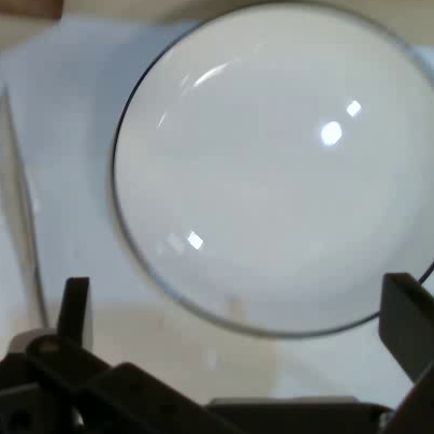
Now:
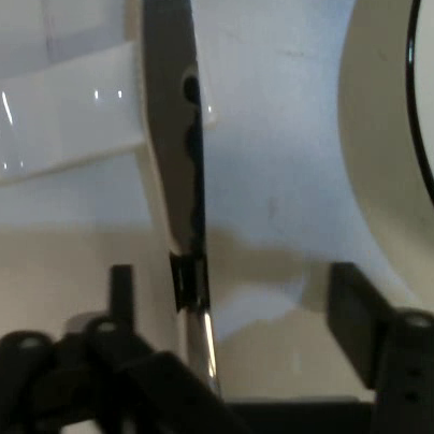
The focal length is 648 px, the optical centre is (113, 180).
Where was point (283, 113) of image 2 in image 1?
[75, 206]
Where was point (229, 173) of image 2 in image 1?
[50, 238]
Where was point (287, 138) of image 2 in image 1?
[78, 218]
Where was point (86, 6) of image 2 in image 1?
out of view
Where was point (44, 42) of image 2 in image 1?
out of view
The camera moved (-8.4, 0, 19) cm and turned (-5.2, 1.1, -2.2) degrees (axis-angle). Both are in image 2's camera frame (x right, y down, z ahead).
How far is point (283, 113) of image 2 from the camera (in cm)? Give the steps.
Match in image 1: (75, 206)
Lens distortion: small
Without the rotation = (75, 206) rotated by (5.2, -1.1, 2.2) degrees = (63, 145)
Disparity in x = 63 - 283 = -220 px
Pixels from centre = 63 - 113 = -50 px
Depth = (focal length · move right - pixels from centre · move ahead) / disparity = (648 · (-8.4) - (-50) · 19) / (-220) = (-5443.2 - (-950)) / (-220) = -4493.2 / (-220) = 20.4 cm
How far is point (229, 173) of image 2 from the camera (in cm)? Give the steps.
Match in image 1: (50, 238)
Lens distortion: small
Without the rotation = (50, 238) rotated by (5.2, -1.1, 2.2) degrees = (37, 176)
Disparity in x = 37 - 229 = -192 px
Pixels from centre = 37 - 113 = -76 px
Depth = (focal length · move right - pixels from centre · move ahead) / disparity = (648 · (-8.4) - (-76) · 19) / (-192) = (-5443.2 - (-1444)) / (-192) = -3999.2 / (-192) = 20.8 cm
